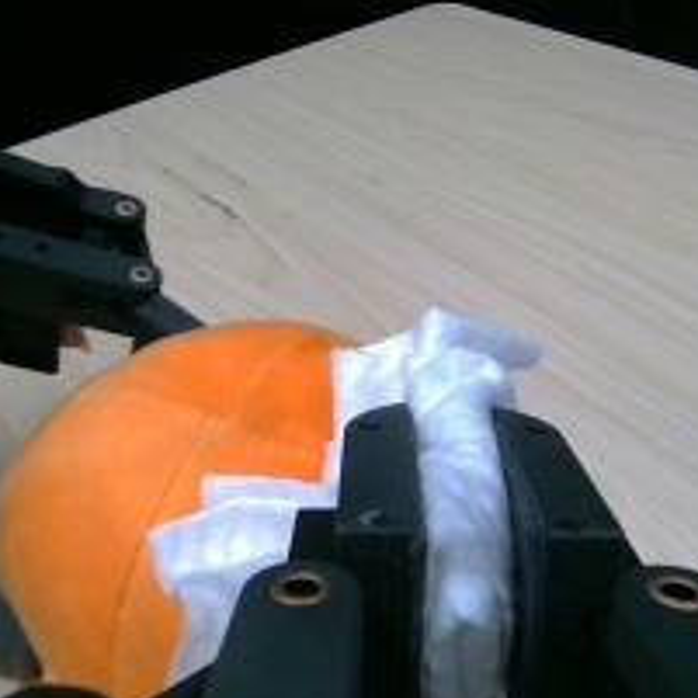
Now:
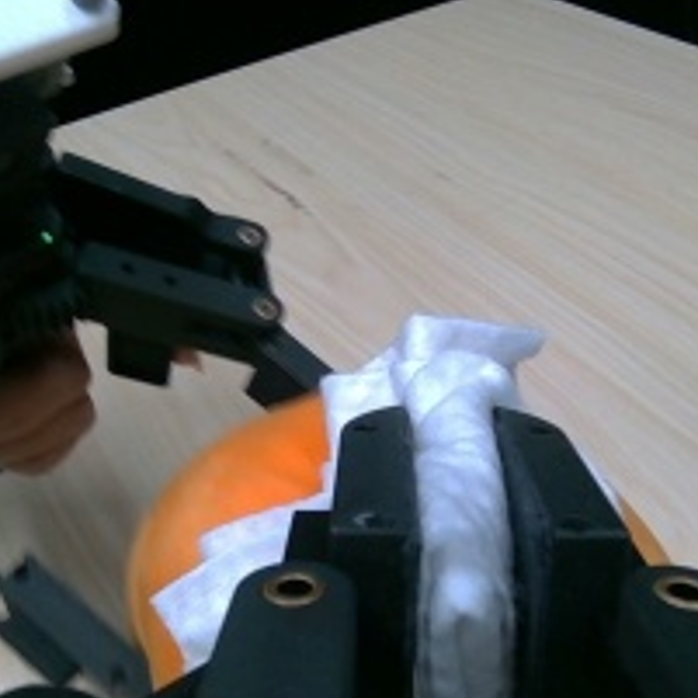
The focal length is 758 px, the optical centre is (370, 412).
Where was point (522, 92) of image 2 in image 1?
[456, 99]
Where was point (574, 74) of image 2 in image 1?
[506, 80]
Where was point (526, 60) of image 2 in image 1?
[459, 70]
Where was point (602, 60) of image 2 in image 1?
[533, 66]
